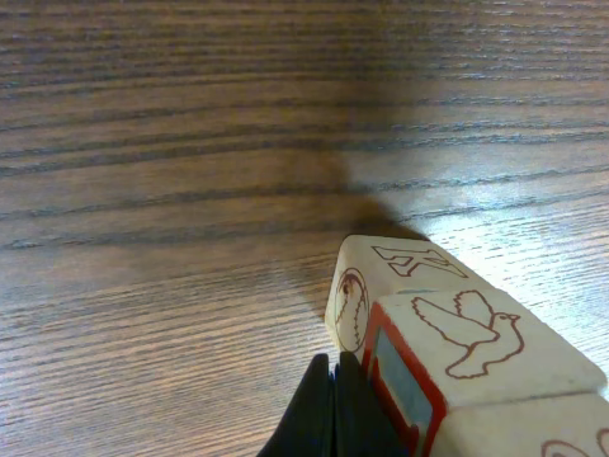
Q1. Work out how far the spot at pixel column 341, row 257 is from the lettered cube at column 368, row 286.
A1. 2.0 centimetres

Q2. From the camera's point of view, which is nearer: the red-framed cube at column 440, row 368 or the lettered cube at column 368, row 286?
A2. the red-framed cube

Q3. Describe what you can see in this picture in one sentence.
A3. Cream-coloured blocks with printed outlines, including a bird, sit close to a black gripper tip above a brown wood-grain surface.

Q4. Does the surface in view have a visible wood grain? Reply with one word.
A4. Yes

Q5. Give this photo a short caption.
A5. Cream toy blocks beside a dark gripper

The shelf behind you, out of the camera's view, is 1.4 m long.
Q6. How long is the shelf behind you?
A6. The shelf behind me is 1.4 m long.

